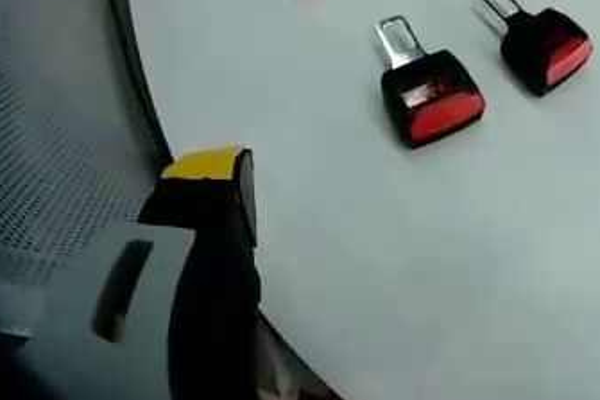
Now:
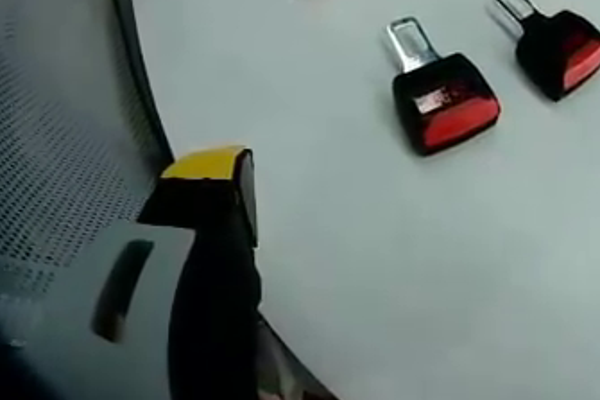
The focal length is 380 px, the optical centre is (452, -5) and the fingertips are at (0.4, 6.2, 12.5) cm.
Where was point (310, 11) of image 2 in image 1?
[303, 11]
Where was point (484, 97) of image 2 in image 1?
[469, 92]
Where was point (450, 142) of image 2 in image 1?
[436, 136]
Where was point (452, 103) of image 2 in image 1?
[438, 97]
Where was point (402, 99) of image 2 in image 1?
[390, 94]
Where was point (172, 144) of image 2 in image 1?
[171, 144]
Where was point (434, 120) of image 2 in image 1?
[420, 114]
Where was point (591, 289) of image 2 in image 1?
[582, 286]
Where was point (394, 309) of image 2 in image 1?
[386, 303]
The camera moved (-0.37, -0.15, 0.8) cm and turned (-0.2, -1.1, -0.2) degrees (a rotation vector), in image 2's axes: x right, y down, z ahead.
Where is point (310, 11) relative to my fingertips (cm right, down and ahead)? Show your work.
In image 1: (303, 11)
Lens distortion: small
Without the rotation = (303, 11) rotated by (0.2, 1.1, 0.2) degrees = (311, 9)
Shift in y = 9 − 11 = -2 px, too small to triangulate
Depth ≈ 27.6 cm
Right of the camera ≈ -10.8 cm
Down from the camera ≈ 1.2 cm
Offset = (right, down, depth) − fingertips = (-10.8, 1.2, 27.6) − (0.4, 6.2, 12.5) = (-11.2, -5.0, 15.1) cm
Between the fingers? no
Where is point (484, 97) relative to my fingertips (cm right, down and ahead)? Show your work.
In image 1: (469, 92)
Lens distortion: small
Without the rotation = (469, 92) rotated by (0.2, 1.1, 0.2) degrees = (476, 91)
Shift in x = 476 − 484 = -8 px, too small to triangulate
Depth ≈ 21.5 cm
Right of the camera ≈ 1.9 cm
Down from the camera ≈ 5.9 cm
Offset = (right, down, depth) − fingertips = (1.9, 5.9, 21.5) − (0.4, 6.2, 12.5) = (1.5, -0.3, 9.0) cm
Between the fingers? no
